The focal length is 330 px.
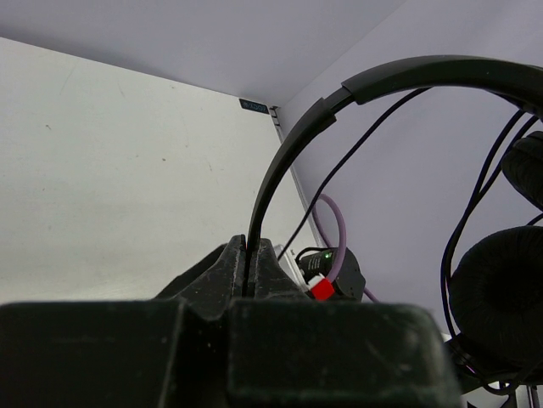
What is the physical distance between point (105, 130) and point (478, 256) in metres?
0.635

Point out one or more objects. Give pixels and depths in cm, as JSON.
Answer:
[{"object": "thin headband", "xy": [288, 153], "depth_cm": 11.1}]

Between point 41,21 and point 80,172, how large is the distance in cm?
27.1

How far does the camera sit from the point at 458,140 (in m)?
0.713

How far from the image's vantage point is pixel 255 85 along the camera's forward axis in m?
0.913

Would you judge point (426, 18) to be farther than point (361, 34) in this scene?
No

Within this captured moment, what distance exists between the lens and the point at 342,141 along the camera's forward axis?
0.910 meters

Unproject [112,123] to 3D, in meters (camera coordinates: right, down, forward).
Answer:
(-0.293, -0.160, 0.636)

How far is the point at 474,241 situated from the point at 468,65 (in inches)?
28.00

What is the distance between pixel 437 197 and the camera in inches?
29.47

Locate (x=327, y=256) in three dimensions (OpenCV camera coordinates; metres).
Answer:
(0.070, 0.054, 0.369)

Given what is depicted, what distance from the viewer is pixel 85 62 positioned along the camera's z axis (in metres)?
0.649

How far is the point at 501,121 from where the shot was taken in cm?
65.6

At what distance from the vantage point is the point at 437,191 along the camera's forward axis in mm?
748

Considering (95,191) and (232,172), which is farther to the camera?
(232,172)

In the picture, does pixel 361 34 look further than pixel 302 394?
Yes

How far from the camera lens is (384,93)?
99mm

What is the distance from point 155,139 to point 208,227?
0.211 metres
